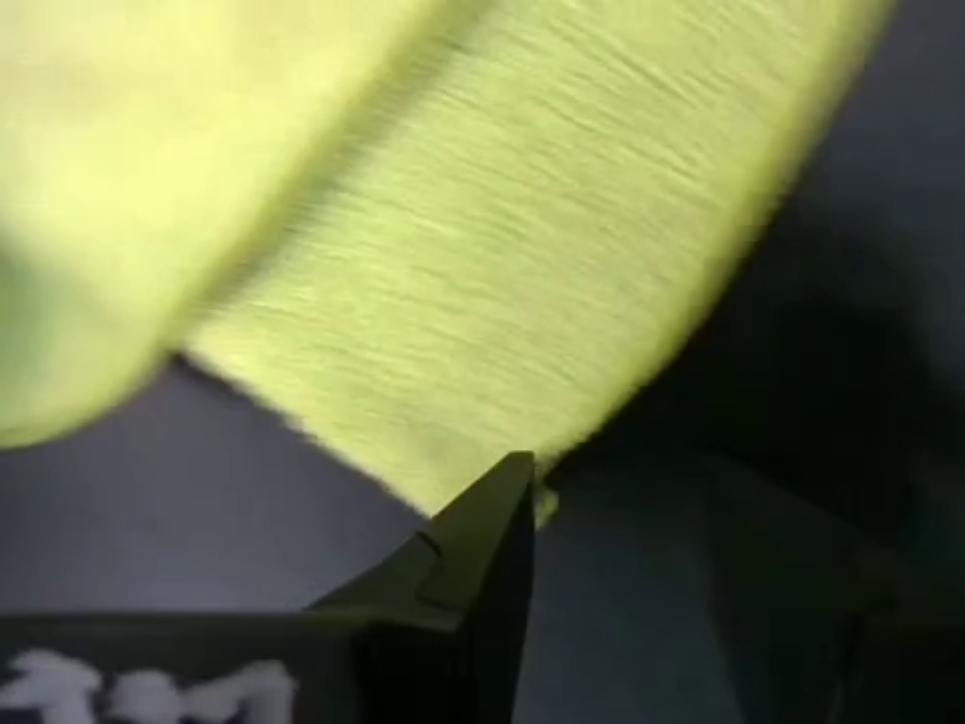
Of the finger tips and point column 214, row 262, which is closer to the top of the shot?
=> Point column 214, row 262.
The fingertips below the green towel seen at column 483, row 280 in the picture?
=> Yes.
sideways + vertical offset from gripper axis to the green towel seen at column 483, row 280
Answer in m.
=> Left: 0.022 meters and up: 0.029 meters.
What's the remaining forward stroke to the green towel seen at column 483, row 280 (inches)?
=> 0.7 inches.
